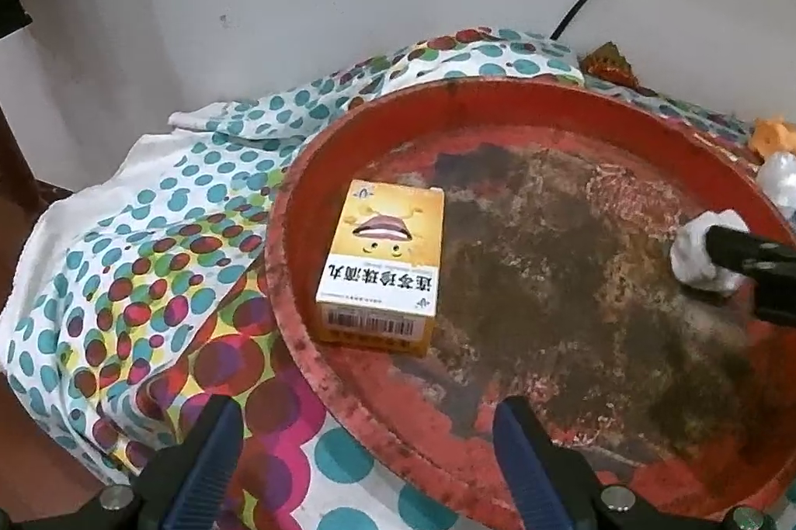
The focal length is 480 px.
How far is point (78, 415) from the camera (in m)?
0.343
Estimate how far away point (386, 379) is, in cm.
20.7
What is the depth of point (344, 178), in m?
0.293
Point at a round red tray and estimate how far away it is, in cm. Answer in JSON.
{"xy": [700, 404], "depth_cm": 18.7}
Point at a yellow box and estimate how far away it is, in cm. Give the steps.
Pixel: (376, 296)
Endpoints: (327, 260), (439, 272)
Size in the image = √((439 - 327)² + (272 - 260)²) = 113 px
Real size ≈ 5.0 cm
Distance = focal length · real size / size in the image = 480 · 5.0 / 113 = 21.2 cm
